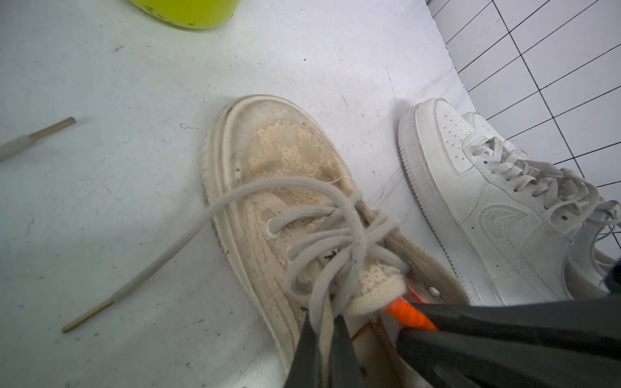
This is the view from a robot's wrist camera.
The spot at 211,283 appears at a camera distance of 130 millimeters.
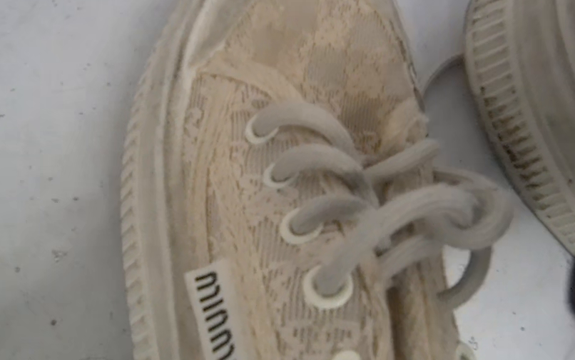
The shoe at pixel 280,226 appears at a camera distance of 101 millimeters.
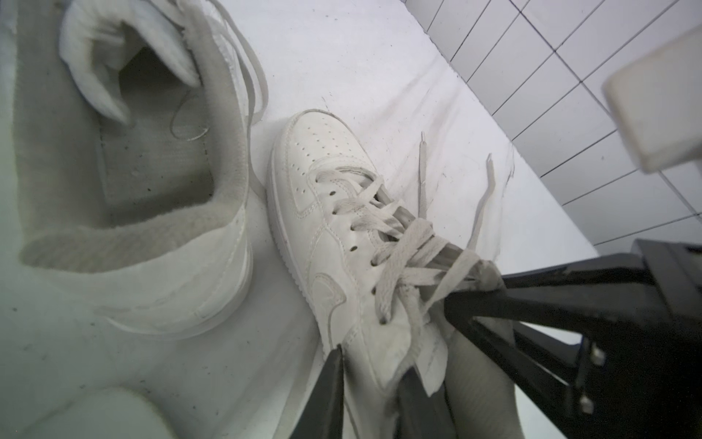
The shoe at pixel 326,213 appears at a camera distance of 146 millimeters.
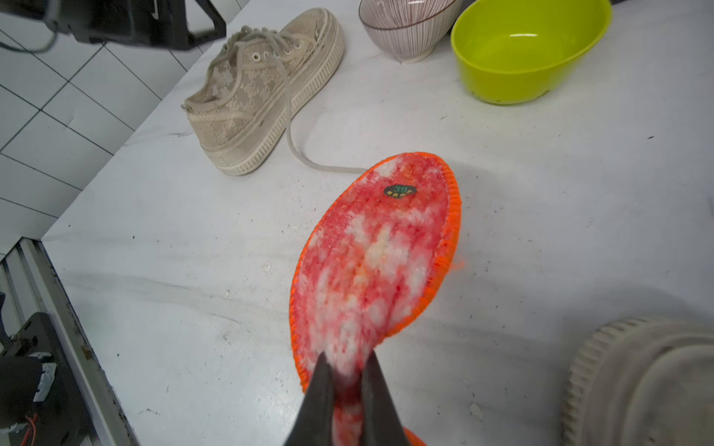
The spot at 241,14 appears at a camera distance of 573 millimeters.
